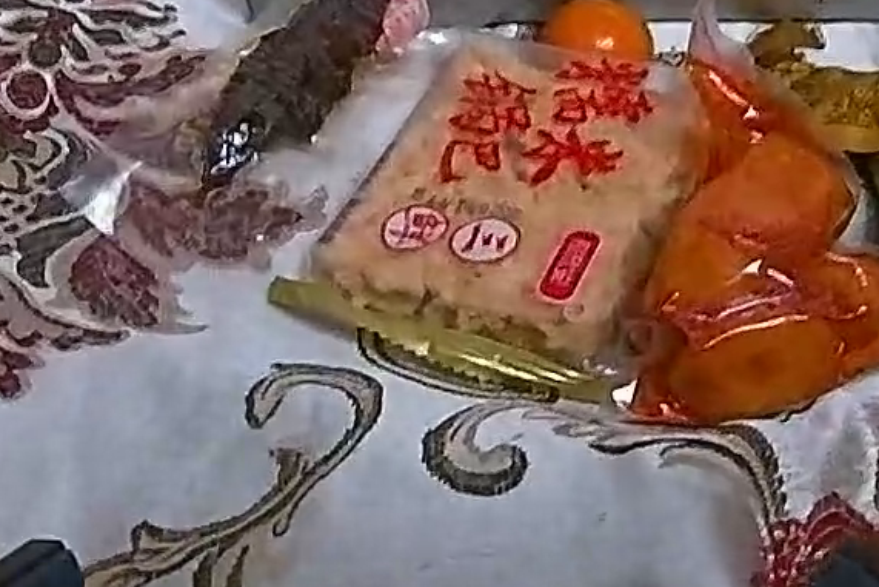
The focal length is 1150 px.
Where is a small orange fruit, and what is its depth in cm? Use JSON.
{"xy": [598, 25], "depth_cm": 32.7}
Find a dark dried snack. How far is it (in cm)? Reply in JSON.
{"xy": [290, 87], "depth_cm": 29.0}
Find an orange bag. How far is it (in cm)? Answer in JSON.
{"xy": [767, 271], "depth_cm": 22.9}
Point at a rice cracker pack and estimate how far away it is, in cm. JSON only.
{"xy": [521, 210], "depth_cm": 26.8}
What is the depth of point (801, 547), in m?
0.205
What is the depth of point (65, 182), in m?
0.281
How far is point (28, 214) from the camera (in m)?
0.274
